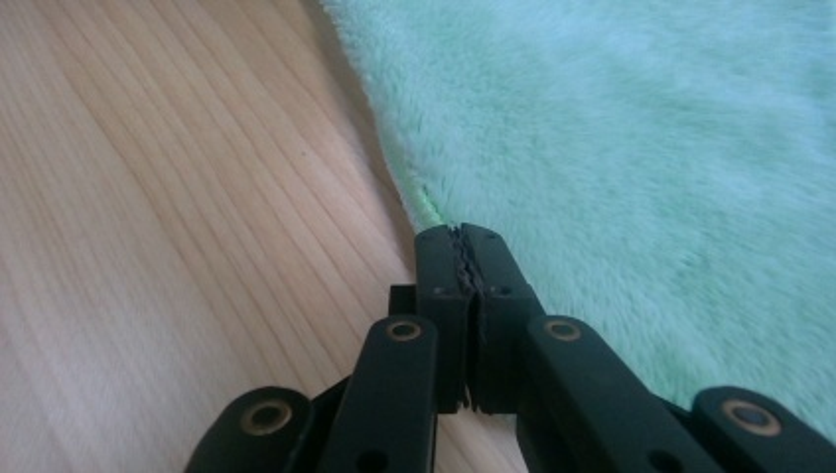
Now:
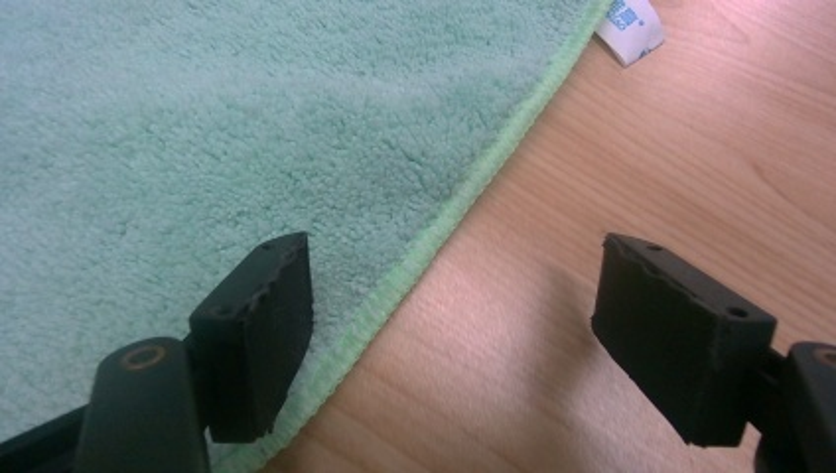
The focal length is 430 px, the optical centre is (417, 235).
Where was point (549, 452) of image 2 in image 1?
out of view
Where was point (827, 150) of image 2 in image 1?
out of view
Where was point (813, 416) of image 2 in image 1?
on the gripper
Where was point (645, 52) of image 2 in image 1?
out of view
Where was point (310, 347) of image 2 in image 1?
out of view
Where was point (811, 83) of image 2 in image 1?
out of view
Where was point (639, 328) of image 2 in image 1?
on the gripper
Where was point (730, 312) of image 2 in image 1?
on the gripper
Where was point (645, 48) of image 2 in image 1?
out of view
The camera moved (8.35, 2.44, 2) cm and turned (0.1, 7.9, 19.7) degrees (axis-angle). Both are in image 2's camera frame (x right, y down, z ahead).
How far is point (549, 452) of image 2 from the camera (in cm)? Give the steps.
Match in image 1: out of view, so can't triangulate
Depth: about 9.8 cm
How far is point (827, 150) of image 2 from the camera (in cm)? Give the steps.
Match in image 1: out of view, so can't triangulate
Depth: about 13.4 cm
